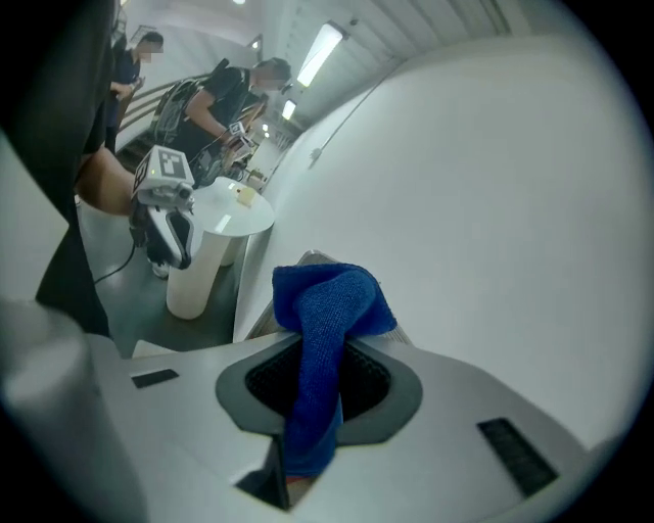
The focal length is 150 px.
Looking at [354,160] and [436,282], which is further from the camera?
[354,160]

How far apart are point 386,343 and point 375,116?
0.920m

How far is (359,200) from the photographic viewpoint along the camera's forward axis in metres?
0.429

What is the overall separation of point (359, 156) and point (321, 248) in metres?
0.398

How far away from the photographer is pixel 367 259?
323 millimetres

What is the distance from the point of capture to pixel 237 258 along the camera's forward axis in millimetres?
1554

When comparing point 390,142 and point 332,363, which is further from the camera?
point 390,142

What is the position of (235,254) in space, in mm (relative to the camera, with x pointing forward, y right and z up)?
(1418, -883, 4)

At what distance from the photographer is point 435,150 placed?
273 millimetres

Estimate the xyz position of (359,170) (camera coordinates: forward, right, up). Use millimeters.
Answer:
(496, 125, 302)

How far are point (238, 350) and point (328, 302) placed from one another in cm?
6.0

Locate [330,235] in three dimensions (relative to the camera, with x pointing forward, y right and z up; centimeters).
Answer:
(47.3, 2.1, 6.2)

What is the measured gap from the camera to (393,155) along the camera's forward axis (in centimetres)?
38.2

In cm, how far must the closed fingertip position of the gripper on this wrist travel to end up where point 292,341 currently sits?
2.5

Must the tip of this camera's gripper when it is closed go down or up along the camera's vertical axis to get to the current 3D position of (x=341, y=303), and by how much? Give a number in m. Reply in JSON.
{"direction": "up", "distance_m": 0.020}

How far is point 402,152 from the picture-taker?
1.180 feet

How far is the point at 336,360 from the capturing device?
0.274 ft

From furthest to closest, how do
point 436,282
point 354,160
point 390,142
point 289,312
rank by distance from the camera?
point 354,160
point 390,142
point 436,282
point 289,312

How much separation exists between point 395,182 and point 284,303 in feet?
1.246

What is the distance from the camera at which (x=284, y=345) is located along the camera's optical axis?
0.259ft

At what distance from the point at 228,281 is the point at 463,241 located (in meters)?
1.541

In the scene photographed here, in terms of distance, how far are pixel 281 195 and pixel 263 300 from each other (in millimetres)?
1065

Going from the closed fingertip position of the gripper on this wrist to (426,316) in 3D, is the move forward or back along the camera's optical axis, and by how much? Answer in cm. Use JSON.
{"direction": "forward", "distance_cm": 8.6}

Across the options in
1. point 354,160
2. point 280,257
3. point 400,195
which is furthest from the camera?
point 280,257

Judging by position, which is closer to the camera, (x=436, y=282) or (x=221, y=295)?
(x=436, y=282)

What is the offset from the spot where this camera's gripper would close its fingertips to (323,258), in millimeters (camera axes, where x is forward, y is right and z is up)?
(143, 6, 47)

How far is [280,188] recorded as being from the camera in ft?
5.350
